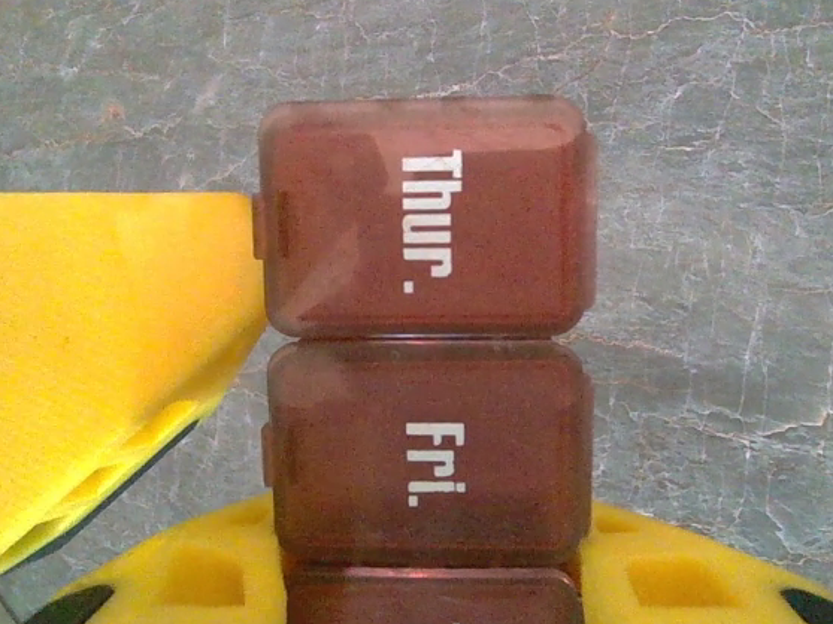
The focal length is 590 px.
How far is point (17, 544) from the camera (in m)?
0.081
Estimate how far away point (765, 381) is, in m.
0.174
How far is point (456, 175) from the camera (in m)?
0.067
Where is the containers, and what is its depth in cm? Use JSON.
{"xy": [427, 451], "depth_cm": 7.0}
